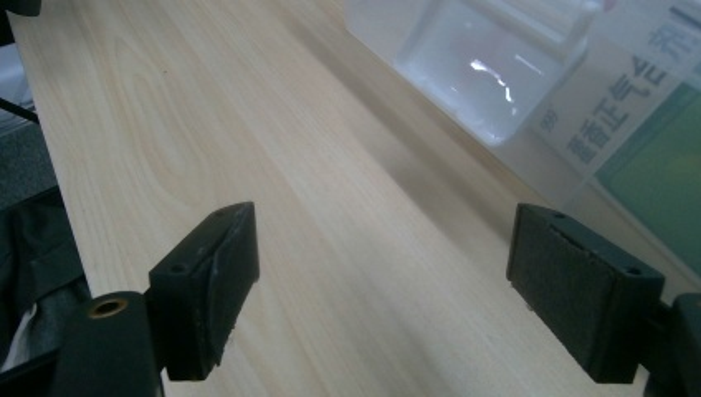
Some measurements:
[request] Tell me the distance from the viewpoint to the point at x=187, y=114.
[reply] Along the camera's viewing axis, the point at x=187, y=114 is 23.2 cm out.
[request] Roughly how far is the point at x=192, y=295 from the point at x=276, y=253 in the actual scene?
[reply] Measured point to point, the point at x=192, y=295 and the point at x=276, y=253 are 11.6 cm apart.
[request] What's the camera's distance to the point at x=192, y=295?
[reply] From the viewpoint of this photo, the point at x=192, y=295 is 6.5 cm away.
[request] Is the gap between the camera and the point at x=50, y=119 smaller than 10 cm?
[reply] no
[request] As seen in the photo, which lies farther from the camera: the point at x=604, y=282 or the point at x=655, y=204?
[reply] As for the point at x=604, y=282 and the point at x=655, y=204, the farther away is the point at x=655, y=204.
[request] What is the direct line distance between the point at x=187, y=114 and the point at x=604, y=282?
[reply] The point at x=187, y=114 and the point at x=604, y=282 sit about 23.6 cm from each other.
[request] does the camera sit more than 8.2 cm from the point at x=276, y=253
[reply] yes
